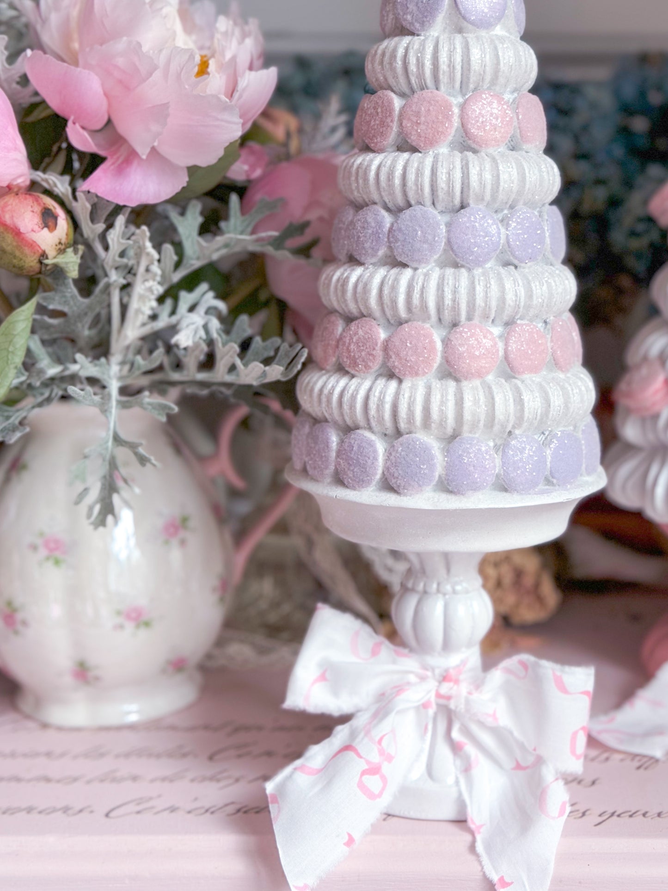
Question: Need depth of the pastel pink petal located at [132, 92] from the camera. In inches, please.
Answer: 25.7 in

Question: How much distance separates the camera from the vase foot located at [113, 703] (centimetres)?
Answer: 79.2 cm

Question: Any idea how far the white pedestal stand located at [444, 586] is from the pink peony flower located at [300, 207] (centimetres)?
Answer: 21.1 cm

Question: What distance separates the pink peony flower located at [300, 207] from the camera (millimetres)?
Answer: 753 mm

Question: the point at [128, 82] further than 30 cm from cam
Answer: yes

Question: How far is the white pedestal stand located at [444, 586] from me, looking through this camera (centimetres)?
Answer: 69.9 cm

